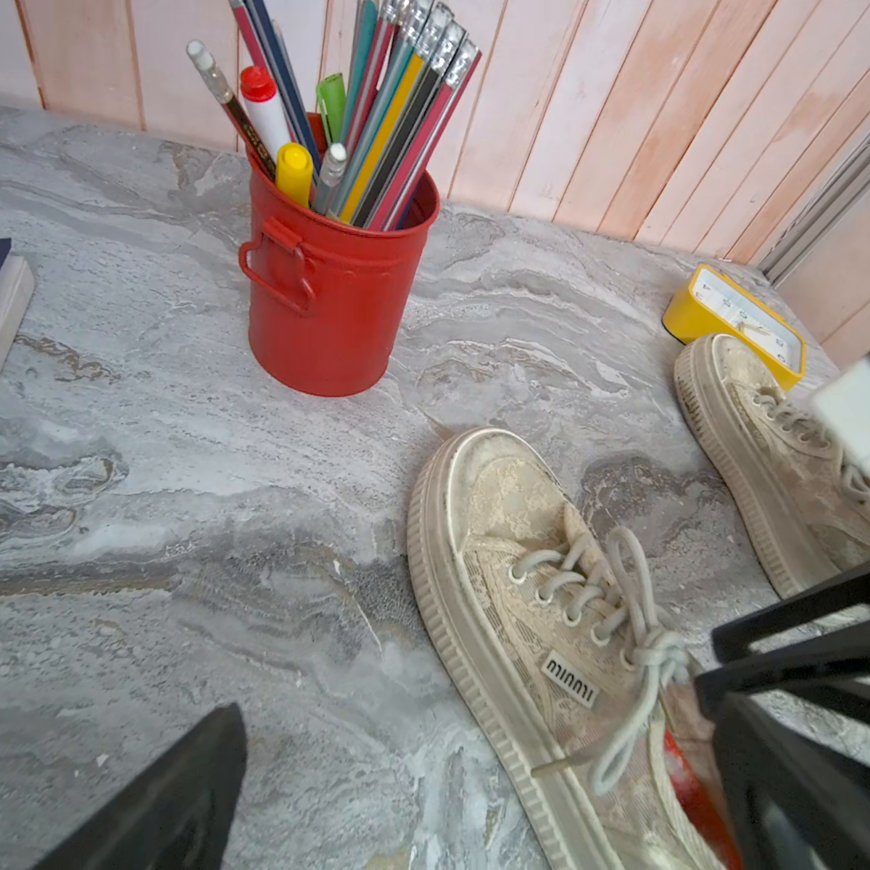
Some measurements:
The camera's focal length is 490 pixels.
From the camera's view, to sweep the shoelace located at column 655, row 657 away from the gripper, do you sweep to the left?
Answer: no
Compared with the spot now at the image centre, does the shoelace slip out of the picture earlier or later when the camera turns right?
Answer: later
